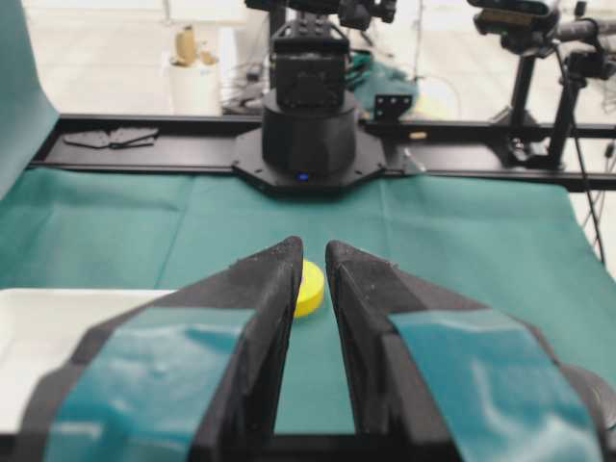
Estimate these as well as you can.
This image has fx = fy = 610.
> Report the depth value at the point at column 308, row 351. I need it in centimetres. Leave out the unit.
54.7
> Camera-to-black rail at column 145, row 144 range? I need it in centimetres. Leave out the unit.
93.8
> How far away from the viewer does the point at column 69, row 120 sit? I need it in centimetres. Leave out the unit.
98.5
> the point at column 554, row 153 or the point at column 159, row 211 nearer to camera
point at column 159, row 211
